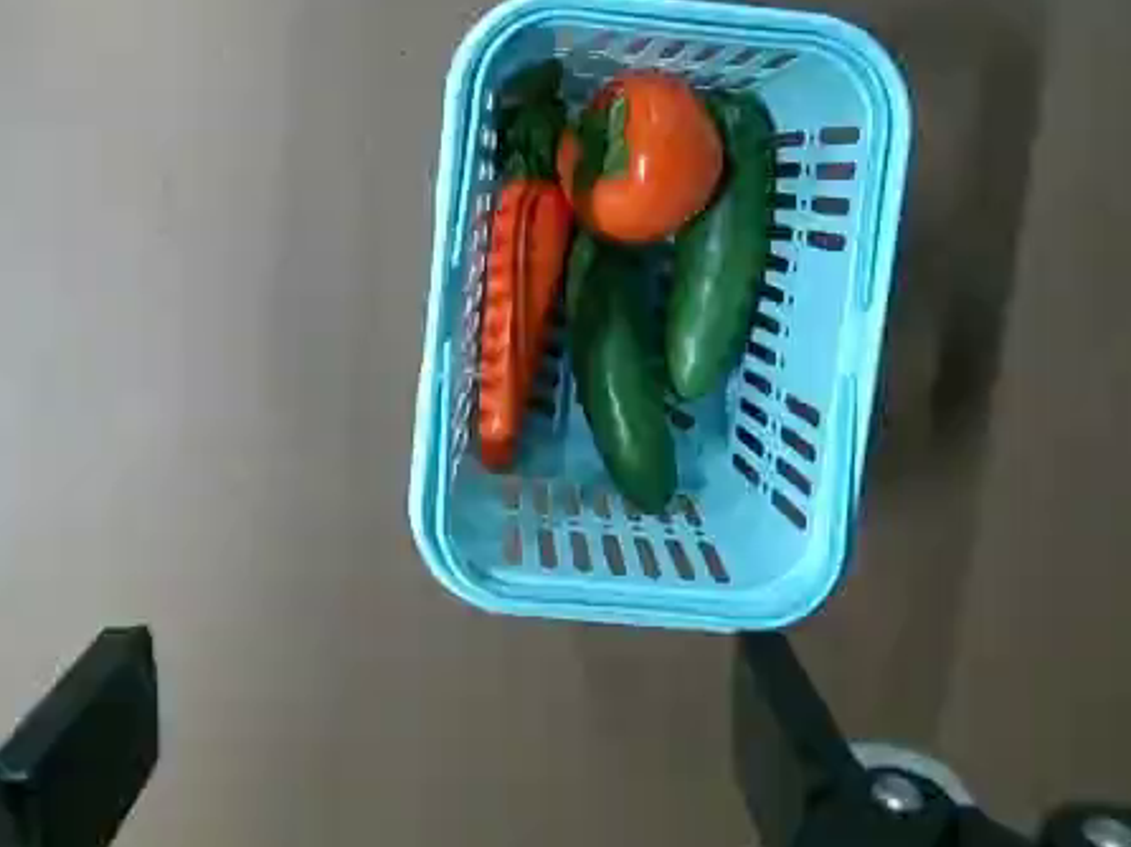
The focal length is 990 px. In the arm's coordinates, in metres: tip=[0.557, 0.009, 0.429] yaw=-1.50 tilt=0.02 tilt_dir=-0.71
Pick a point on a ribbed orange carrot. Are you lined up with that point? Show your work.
Ribbed orange carrot: pixel (508, 320)
Spot straight below the gripper: (481, 324)
Offset right in the picture ≈ 0.014 m
Offset up in the picture ≈ 0.003 m
Picture right, in the arm's axes = (cos(yaw), sin(yaw)) = (cos(-1.50), sin(-1.50)) = (0.071, -0.997)
Picture up, in the arm's axes = (-sin(yaw), cos(yaw)) = (0.997, 0.071)
Move = offset right · picture right + offset up · picture up = 0.014 · (0.071, -0.997) + 0.003 · (0.997, 0.071) = (0.004, -0.014) m
Target = tip + move = (0.557, 0.009) + (0.004, -0.014) = (0.561, -0.005) m
Distance to move = √(0.004² + (-0.014)²) = 0.015 m
Lined up (within 0.02 m)? 0.015 < 0.02, so yes
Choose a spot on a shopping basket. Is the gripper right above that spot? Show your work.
Shopping basket: pixel (843, 419)
Spot straight below the gripper: (481, 324)
Offset right in the picture ≈ 0.164 m
Offset up in the picture ≈ -0.031 m
Picture right, in the arm's axes = (cos(yaw), sin(yaw)) = (cos(-1.50), sin(-1.50)) = (0.071, -0.997)
Picture up, in the arm's axes = (-sin(yaw), cos(yaw)) = (0.997, 0.071)
Move = offset right · picture right + offset up · picture up = 0.164 · (0.071, -0.997) + (-0.031) · (0.997, 0.071) = (-0.019, -0.166) m
Target = tip + move = (0.557, 0.009) + (-0.019, -0.166) = (0.538, -0.157) m
Distance to move = √((-0.019)² + (-0.166)²) = 0.167 m
Lined up (within 0.02 m)? 0.167 ≥ 0.02, so no
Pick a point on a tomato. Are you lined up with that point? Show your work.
Tomato: pixel (642, 158)
Spot straight below the gripper: (481, 324)
Offset right in the picture ≈ 0.080 m
Offset up in the picture ≈ 0.089 m
Picture right, in the arm's axes = (cos(yaw), sin(yaw)) = (cos(-1.50), sin(-1.50)) = (0.071, -0.997)
Picture up, in the arm's axes = (-sin(yaw), cos(yaw)) = (0.997, 0.071)
Move = offset right · picture right + offset up · picture up = 0.080 · (0.071, -0.997) + 0.089 · (0.997, 0.071) = (0.094, -0.073) m
Target = tip + move = (0.557, 0.009) + (0.094, -0.073) = (0.651, -0.064) m
Distance to move = √(0.094² + (-0.073)²) = 0.119 m
Lined up (within 0.02 m)? 0.119 ≥ 0.02, so no
